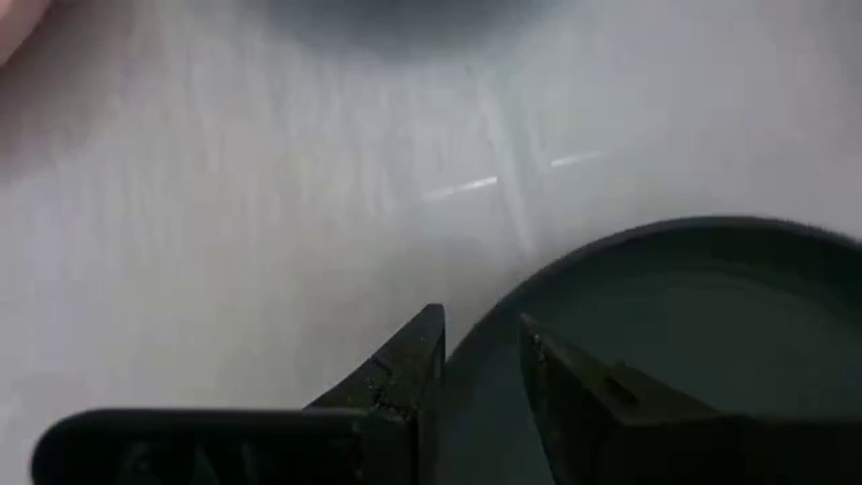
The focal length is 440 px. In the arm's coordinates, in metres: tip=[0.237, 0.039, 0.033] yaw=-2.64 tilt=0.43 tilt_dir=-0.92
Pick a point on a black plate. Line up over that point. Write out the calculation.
Black plate: pixel (714, 301)
Spot straight below the gripper: (472, 307)
Offset right in the picture ≈ 0.081 m
Offset up in the picture ≈ 0.002 m
Picture right, in the arm's axes = (cos(yaw), sin(yaw)) = (cos(-2.64), sin(-2.64)) = (-0.877, -0.481)
Picture up, in the arm's axes = (-sin(yaw), cos(yaw)) = (0.481, -0.877)
Move = offset right × picture right + offset up × picture up = 0.081 × (-0.877, -0.481) + 0.002 × (0.481, -0.877) = (-0.070, -0.041) m
Goal = tip + move = (0.237, 0.039) + (-0.070, -0.041) = (0.167, -0.002) m
Distance to move = √((-0.070)² + (-0.041)²) = 0.081 m
Lined up to begin with (within 0.02 m)? 0.081 ≥ 0.02, so no
